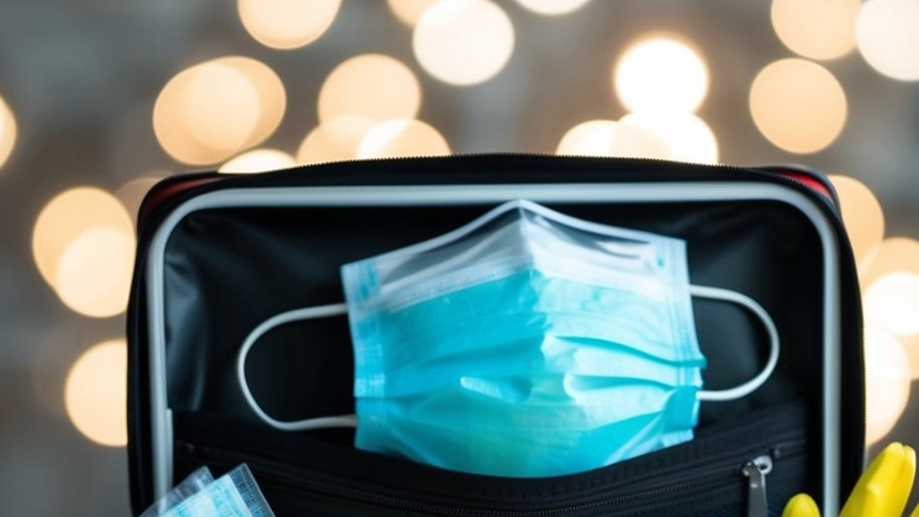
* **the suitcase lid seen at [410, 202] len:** 0.4 m
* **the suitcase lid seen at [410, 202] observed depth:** 1.3 m
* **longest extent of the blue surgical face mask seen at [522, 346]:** 0.3 m
